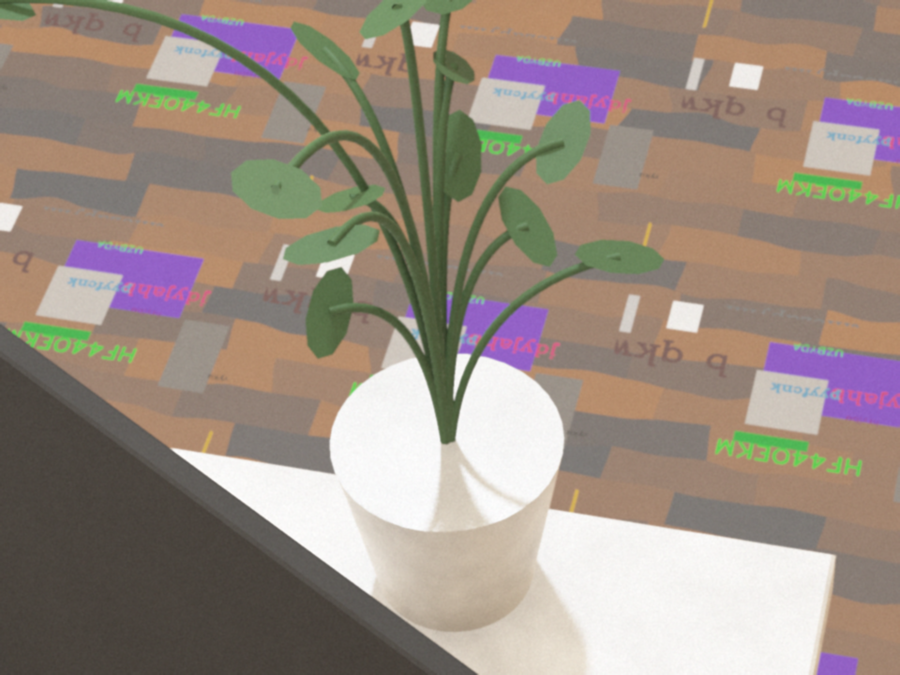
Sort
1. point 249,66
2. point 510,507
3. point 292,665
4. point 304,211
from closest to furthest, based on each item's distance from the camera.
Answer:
1. point 292,665
2. point 304,211
3. point 249,66
4. point 510,507

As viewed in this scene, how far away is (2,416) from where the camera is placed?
76.7cm

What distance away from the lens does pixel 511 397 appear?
124.4 cm

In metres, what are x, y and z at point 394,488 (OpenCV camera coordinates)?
(-0.024, 0.066, 1.211)

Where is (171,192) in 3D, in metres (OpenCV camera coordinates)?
(-0.275, -0.143, 2.730)

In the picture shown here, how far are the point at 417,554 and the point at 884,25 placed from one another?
1.749 meters

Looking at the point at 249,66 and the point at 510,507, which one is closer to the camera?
the point at 249,66

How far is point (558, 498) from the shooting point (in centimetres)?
244.6

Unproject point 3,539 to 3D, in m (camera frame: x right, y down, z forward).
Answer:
(-0.133, 0.060, 0.825)

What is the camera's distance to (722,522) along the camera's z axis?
241.9cm

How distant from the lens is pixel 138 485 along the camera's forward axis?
725 mm

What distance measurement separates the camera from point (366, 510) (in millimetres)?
1205

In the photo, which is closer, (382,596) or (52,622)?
(52,622)

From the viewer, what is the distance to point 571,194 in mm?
2703

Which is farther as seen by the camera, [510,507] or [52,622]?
[510,507]

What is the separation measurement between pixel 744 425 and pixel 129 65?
2.581 feet

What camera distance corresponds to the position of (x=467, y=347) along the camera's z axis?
8.441 feet

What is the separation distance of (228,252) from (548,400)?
4.779ft

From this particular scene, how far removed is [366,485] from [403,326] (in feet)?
0.287

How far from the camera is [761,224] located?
2664 mm

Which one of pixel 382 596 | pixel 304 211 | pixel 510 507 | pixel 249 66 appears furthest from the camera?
pixel 382 596

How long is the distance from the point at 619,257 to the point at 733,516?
128.4cm

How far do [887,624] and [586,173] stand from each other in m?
0.604
